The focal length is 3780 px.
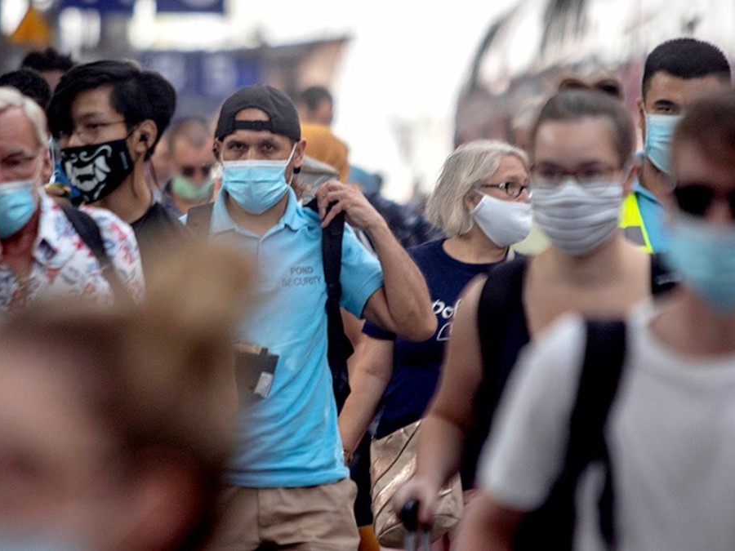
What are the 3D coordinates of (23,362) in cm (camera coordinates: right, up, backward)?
(-36, -9, -396)

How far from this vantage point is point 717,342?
5924 millimetres

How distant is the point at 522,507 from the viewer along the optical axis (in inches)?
243

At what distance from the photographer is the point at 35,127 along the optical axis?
383 inches

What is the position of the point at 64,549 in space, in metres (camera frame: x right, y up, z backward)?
(-0.31, -0.28, -3.91)

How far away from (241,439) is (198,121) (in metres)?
20.9

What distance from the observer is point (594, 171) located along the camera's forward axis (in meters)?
8.56

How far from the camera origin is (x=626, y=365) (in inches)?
234

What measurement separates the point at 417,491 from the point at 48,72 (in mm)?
7485

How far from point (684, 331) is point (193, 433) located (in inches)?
84.5

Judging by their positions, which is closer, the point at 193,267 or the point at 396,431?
the point at 193,267

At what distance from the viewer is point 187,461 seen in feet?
13.1

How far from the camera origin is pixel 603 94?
29.2 ft

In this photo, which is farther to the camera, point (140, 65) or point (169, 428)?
point (140, 65)

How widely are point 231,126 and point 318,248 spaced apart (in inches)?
32.7

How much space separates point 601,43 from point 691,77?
16.3 metres

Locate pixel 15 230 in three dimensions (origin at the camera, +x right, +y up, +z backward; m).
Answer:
(-0.89, 0.11, -9.54)

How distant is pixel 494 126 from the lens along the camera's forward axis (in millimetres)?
35504

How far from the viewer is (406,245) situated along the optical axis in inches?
680

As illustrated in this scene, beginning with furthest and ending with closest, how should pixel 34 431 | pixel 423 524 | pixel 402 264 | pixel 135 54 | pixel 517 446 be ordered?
pixel 135 54 → pixel 402 264 → pixel 423 524 → pixel 517 446 → pixel 34 431

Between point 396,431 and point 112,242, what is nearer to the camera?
point 112,242

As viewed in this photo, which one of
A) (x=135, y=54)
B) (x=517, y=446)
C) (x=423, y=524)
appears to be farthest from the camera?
(x=135, y=54)

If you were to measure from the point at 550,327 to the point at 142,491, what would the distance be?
4231 millimetres
